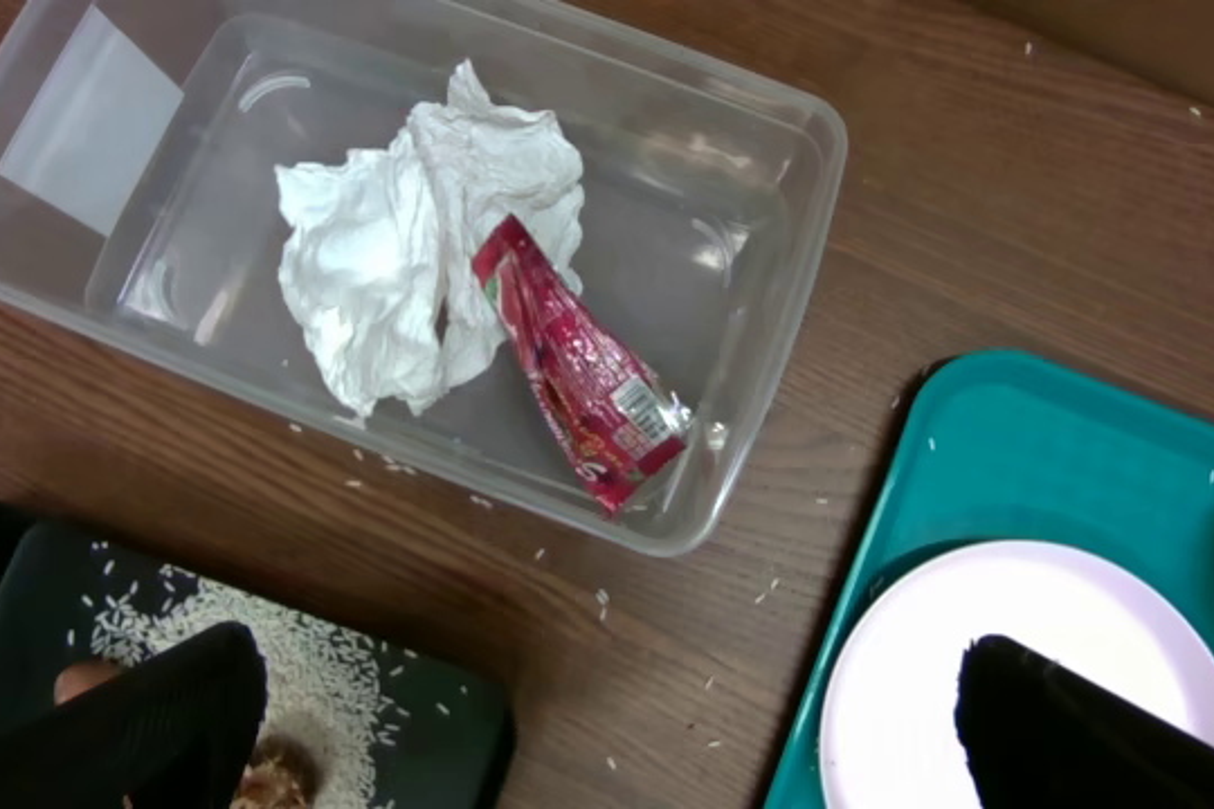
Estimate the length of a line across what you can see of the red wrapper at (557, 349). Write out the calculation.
Physical size ≈ 13.1 cm
Endpoints: (480, 250), (654, 473)
Size in pixels = √((654 - 480)² + (473 - 250)²) = 283 px
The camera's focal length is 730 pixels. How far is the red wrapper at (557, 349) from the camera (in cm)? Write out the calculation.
Depth = focal length · physical size / size in pixels = 730 · 13.1 / 283 = 33.8 cm
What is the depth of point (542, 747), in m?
0.34
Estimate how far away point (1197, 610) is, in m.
0.35
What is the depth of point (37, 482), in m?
0.36
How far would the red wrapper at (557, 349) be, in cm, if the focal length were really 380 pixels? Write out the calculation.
Depth = focal length · physical size / size in pixels = 380 · 13.1 / 283 = 17.6 cm
